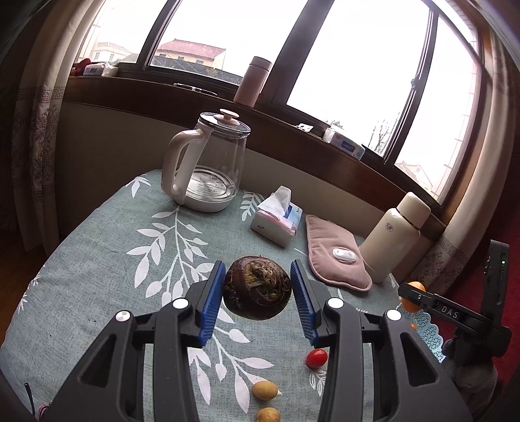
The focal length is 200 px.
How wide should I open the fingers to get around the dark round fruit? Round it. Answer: 4 centimetres
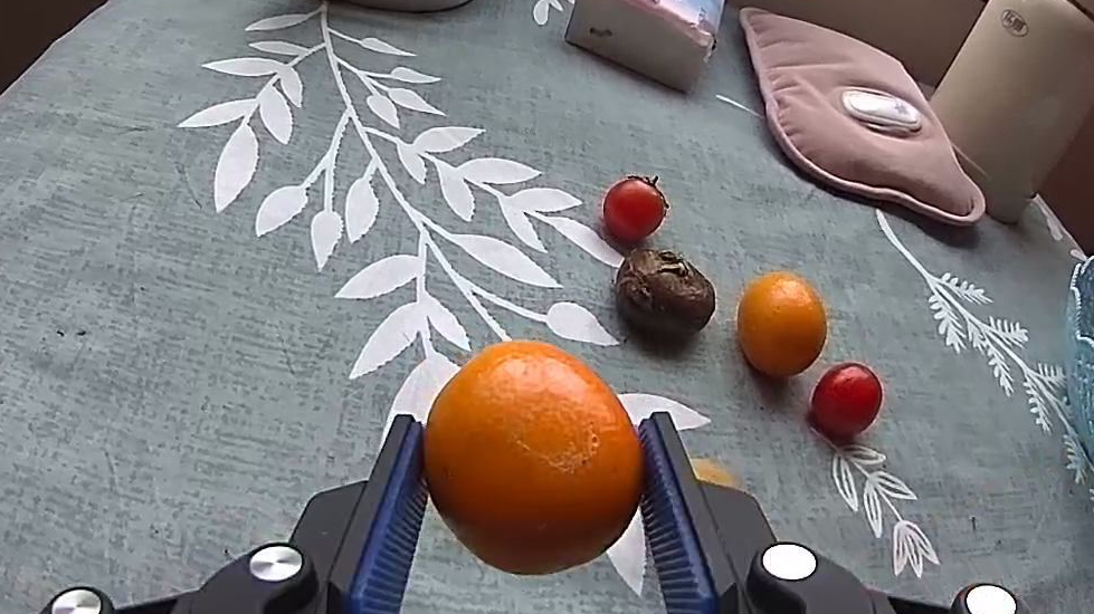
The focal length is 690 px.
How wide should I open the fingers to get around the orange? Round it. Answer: 4 centimetres
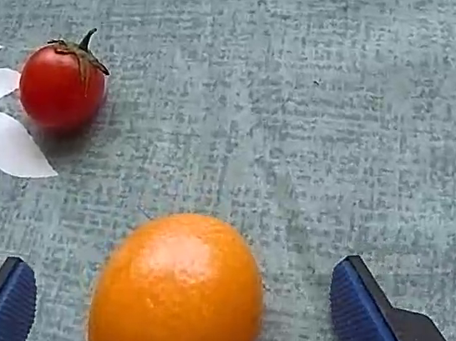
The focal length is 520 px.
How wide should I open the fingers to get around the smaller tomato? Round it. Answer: 3 centimetres
